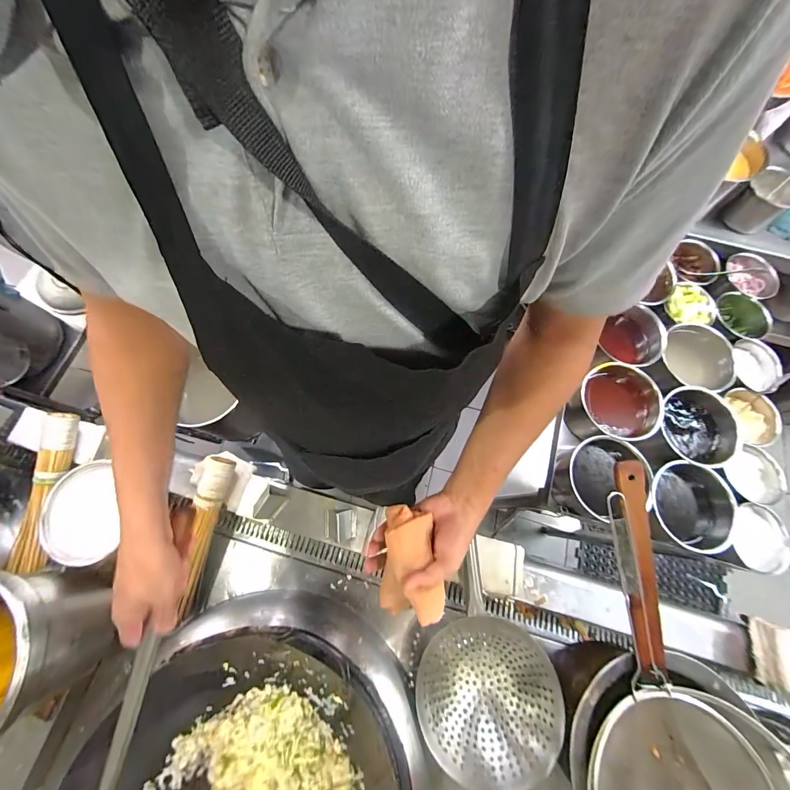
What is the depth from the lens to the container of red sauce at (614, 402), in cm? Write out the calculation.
Edge pixels: (565, 408), (663, 408)
Real size across the view ≈ 20.2 cm
Apparent size = 663 - 565 = 98 px
Focal length ≈ 340 px
Distance from the camera = focal length · real size / apparent size = 340 · 20.2 / 98 = 70.1 cm
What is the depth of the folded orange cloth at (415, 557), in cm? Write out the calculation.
Edge pixels: (429, 513), (421, 625)
Real size across the view ≈ 14.3 cm
Apparent size = √((429 - 421)² + (625 - 513)²) = 112 px
Distance from the camera = focal length · real size / apparent size = 340 · 14.3 / 112 = 43.4 cm
